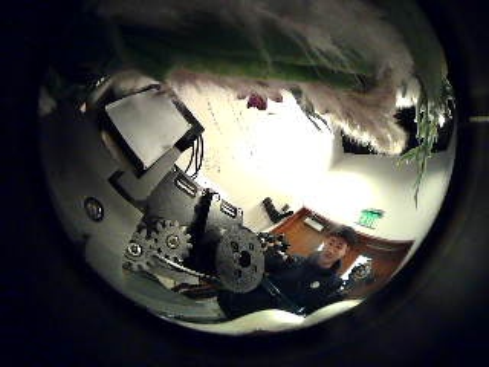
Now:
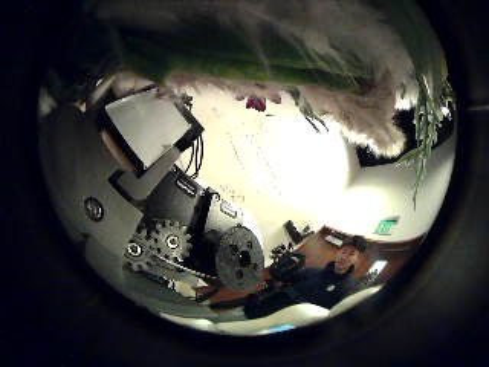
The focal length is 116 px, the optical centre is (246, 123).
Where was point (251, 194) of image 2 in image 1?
[227, 166]
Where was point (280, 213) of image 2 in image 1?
[259, 191]
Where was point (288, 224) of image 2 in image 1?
[266, 200]
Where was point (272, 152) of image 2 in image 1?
[255, 121]
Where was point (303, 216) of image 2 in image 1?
[282, 195]
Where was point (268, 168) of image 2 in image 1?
[248, 139]
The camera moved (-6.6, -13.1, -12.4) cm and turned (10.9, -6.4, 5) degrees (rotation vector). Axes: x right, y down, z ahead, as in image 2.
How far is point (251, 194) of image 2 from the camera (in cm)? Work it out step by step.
In image 1: (227, 166)
Lens distortion: too large to triangulate
Depth by eye ~ 105.9 cm
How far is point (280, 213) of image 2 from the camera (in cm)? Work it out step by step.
In image 1: (259, 191)
Lens distortion: too large to triangulate
Depth by eye ~ 105.6 cm
